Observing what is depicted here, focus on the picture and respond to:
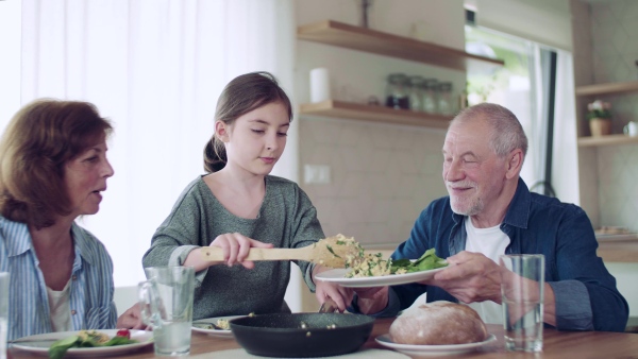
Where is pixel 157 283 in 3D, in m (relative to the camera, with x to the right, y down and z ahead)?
(-0.28, 0.18, 1.30)

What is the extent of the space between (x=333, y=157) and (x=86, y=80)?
1528 millimetres

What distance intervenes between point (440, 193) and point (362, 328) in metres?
3.42

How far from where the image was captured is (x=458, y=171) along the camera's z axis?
2051 millimetres

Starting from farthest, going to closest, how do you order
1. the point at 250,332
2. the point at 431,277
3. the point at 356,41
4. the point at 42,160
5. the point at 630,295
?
the point at 356,41 → the point at 630,295 → the point at 42,160 → the point at 431,277 → the point at 250,332

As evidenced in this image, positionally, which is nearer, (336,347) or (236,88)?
(336,347)

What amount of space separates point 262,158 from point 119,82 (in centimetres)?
112

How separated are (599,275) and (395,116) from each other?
231 centimetres

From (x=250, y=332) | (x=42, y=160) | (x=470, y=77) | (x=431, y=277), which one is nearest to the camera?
(x=250, y=332)

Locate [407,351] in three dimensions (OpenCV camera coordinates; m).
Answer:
(0.16, 0.31, 1.32)

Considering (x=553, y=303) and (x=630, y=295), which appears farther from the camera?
(x=630, y=295)

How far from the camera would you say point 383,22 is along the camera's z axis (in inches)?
169

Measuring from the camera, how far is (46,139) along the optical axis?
5.91 ft

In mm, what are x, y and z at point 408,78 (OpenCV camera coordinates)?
(520, -588, 4258)

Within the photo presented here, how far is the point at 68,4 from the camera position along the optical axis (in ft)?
8.89

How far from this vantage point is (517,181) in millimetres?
2096

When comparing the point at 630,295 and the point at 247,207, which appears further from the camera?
the point at 630,295

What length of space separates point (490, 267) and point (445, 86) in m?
3.07

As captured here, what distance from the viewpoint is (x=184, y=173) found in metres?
3.10

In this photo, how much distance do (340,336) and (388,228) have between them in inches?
119

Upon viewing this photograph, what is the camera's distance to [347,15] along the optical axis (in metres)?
4.07

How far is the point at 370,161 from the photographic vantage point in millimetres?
4160

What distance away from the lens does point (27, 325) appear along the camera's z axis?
1730mm
